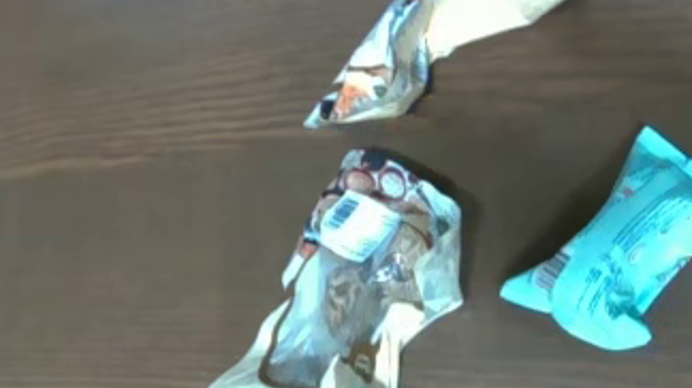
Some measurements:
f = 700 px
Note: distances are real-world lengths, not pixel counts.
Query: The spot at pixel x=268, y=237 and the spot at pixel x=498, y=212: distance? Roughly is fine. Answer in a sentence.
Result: Taking depth into account, the spot at pixel x=268, y=237 and the spot at pixel x=498, y=212 are 6 inches apart.
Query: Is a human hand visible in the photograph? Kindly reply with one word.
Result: No
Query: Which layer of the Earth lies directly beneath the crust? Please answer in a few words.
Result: The mantle
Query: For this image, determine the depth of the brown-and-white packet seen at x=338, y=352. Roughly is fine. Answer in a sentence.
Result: The picture puts the brown-and-white packet seen at x=338, y=352 at a depth of 15 inches.
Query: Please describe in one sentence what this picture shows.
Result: The picture shows several crumpled, flexible packets lying on a dark brown surface with a wood-grain appearance.
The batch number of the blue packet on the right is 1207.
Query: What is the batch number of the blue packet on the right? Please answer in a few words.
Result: Batch number 1207
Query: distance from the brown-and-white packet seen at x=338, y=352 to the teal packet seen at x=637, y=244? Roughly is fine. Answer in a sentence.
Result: Between the brown-and-white packet seen at x=338, y=352 and the teal packet seen at x=637, y=244, the distance is 7 inches.
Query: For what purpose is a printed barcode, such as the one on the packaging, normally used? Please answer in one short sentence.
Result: It is normally scanned to identify a product.
